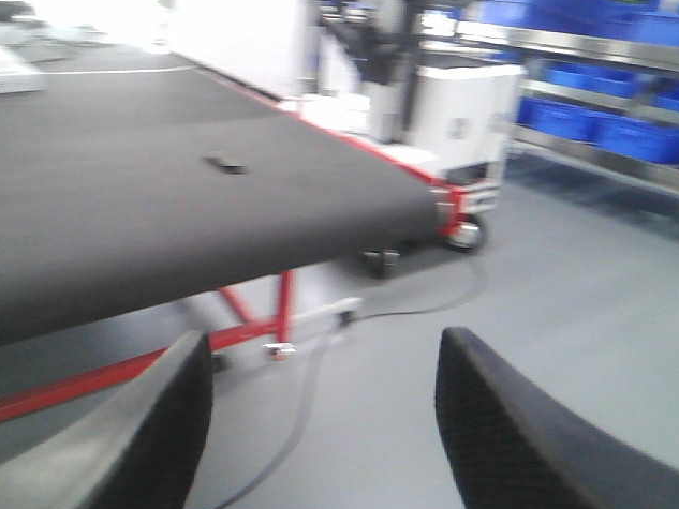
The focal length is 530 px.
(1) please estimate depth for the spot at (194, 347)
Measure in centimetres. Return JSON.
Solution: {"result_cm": 10.5}
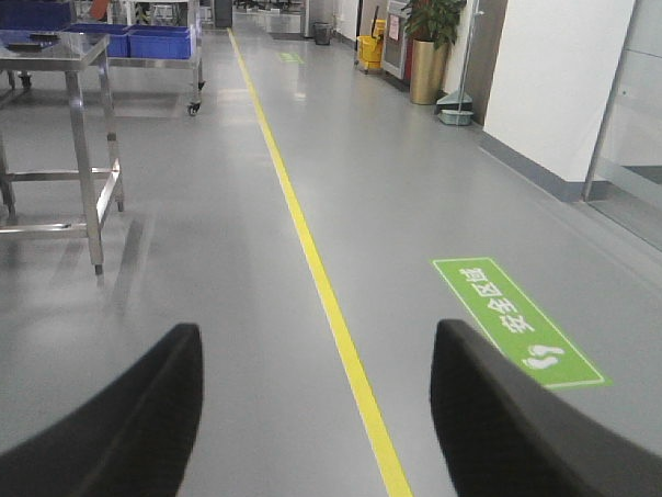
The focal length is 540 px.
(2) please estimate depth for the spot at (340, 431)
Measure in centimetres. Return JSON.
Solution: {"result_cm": 142.1}
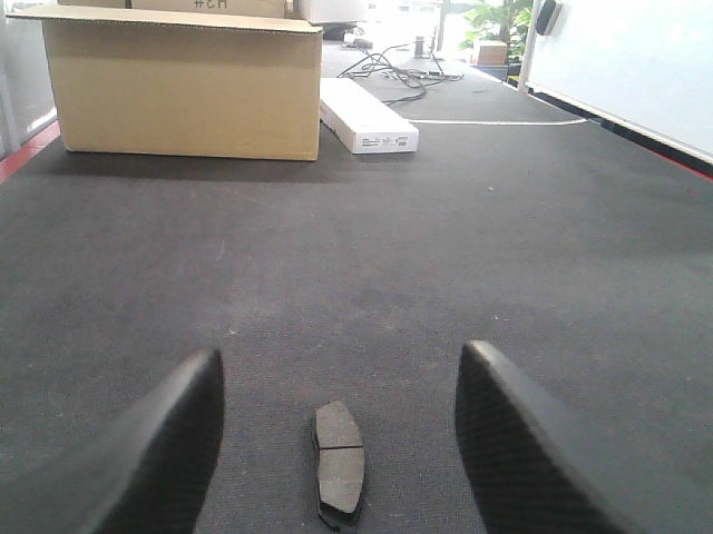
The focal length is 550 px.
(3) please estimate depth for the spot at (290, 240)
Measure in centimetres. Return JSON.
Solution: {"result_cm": 72.8}
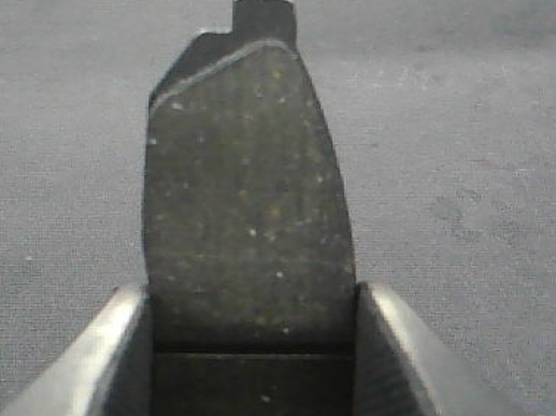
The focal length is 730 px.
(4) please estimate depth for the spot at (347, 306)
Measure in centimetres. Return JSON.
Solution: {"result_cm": 11.9}
